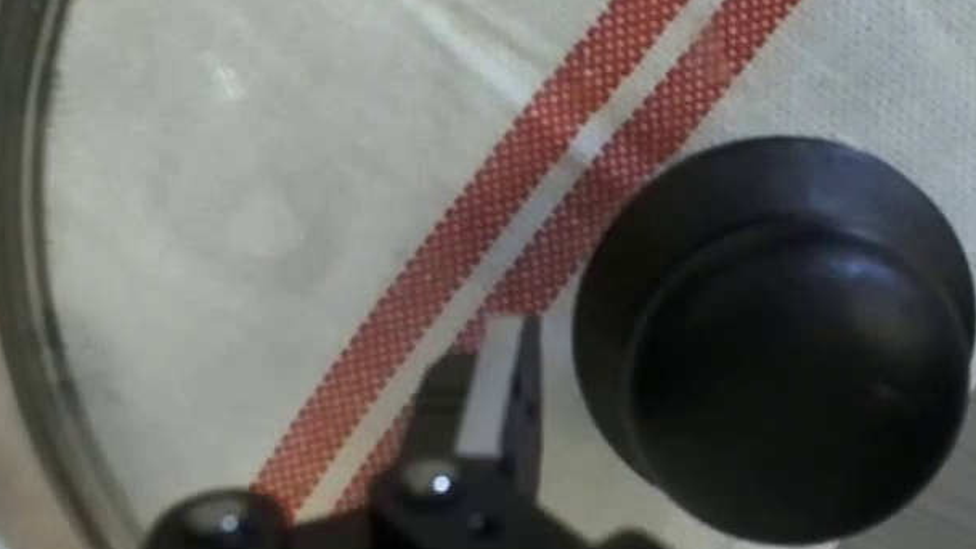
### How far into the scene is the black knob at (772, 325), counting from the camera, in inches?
It's 6.4 inches away.

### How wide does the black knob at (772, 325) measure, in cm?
Just about 6.1 centimetres.

